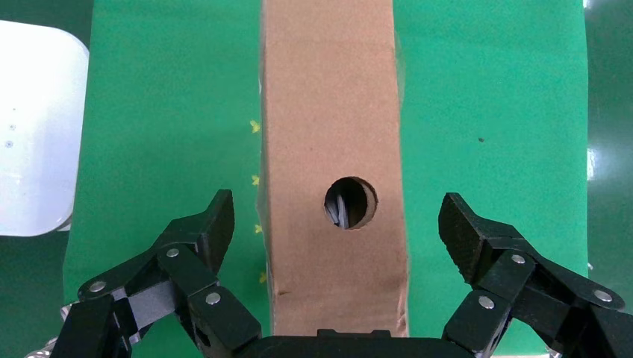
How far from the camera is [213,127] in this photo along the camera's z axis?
35.9cm

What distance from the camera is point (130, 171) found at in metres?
0.348

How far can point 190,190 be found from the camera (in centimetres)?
35.2

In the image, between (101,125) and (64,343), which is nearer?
(64,343)

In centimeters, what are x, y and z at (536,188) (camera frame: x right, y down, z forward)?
(26.5, 0.7, 39.4)

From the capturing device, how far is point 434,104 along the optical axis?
1.281 ft

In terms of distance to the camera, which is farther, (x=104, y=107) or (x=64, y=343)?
(x=104, y=107)

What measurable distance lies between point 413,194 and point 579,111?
0.245 metres

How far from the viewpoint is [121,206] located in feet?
1.127

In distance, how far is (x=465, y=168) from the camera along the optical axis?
0.387m

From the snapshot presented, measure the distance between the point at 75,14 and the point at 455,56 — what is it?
0.455 meters

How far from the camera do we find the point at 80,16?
377 millimetres

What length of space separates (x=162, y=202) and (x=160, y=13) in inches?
8.45

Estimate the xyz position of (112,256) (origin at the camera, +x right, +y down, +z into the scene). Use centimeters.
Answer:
(-21.6, 7.8, 33.8)

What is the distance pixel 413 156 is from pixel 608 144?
264 mm

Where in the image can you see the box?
(332, 127)

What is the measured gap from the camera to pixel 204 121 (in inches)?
14.12
